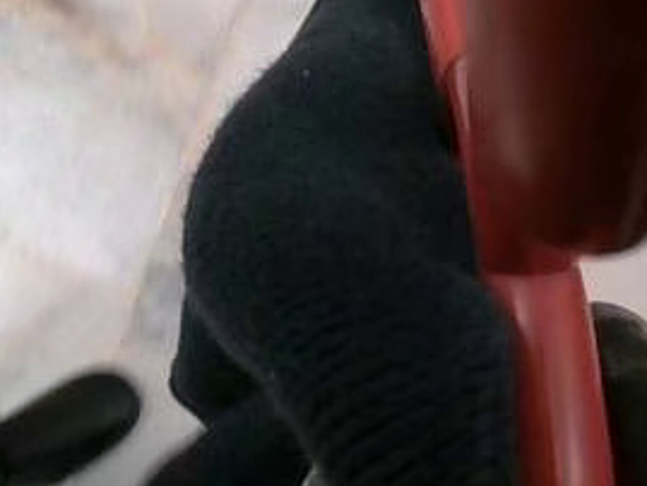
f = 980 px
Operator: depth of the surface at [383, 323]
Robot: Around 2.5 in
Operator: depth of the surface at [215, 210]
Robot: Around 3.1 in
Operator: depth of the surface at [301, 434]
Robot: Around 2.5 in
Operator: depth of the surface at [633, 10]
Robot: Around 2.7 in
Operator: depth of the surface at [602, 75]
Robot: Around 2.8 in
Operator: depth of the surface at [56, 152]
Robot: Around 35.6 in
